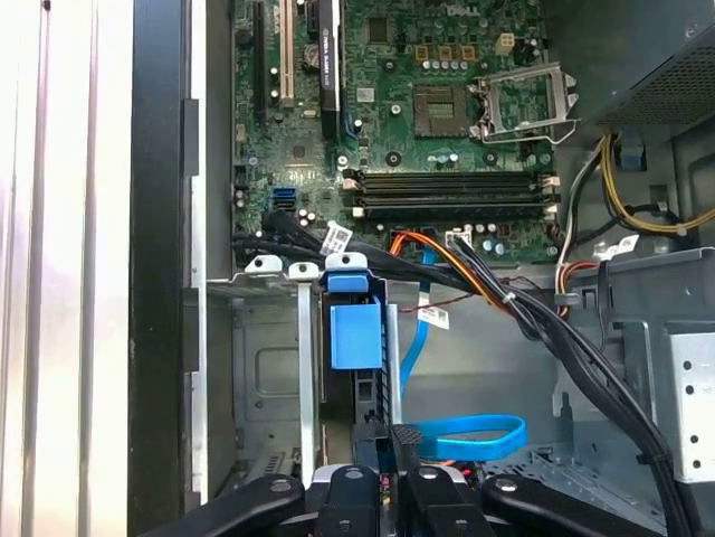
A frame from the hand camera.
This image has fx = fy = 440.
Looking through the camera, the disk seen at x=355, y=336 is about 18.2 centimeters away.
The Euclidean distance from the spot at x=505, y=156 to the disk seen at x=355, y=336 measures 22.9 centimeters.
Weighing the spot at x=196, y=201 against the spot at x=646, y=301 for camera distance, the nearer is the spot at x=196, y=201.
In this photo, of the spot at x=158, y=312 and the spot at x=485, y=197, the more distant one is the spot at x=485, y=197.
The camera sees the spot at x=505, y=156 at a depth of 34.1 centimeters.
In the comparison between the spot at x=394, y=175 and the spot at x=168, y=213, the closer to the camera is the spot at x=168, y=213.
Taking depth into account, the spot at x=196, y=201 and the spot at x=168, y=213 are 1.2 centimeters apart.
A straight line from the spot at x=646, y=301 to the spot at x=158, y=312 would be 25.0 centimeters long.
